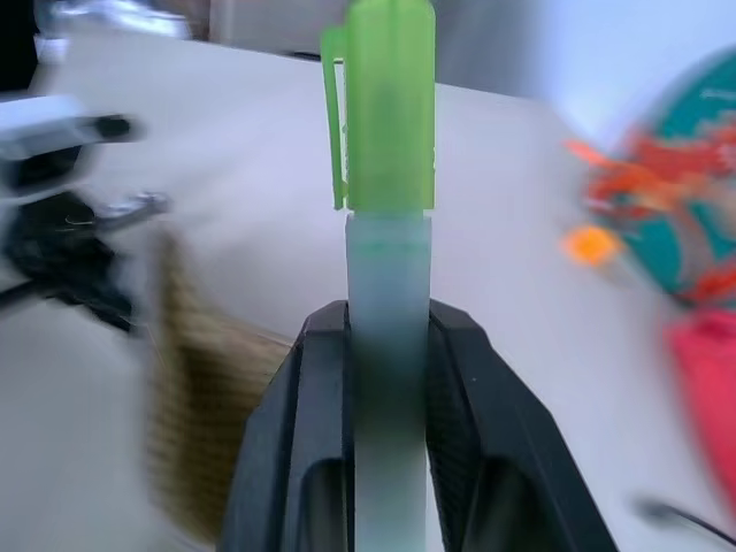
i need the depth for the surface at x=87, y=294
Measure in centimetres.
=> 24.8 cm
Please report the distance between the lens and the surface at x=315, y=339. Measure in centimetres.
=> 7.7 cm
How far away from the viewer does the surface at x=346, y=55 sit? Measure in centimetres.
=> 7.6 cm
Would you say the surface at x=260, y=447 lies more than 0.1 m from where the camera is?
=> no
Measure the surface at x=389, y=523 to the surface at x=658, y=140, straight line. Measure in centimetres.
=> 59.6 cm
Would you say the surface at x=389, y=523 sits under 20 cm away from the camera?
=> yes
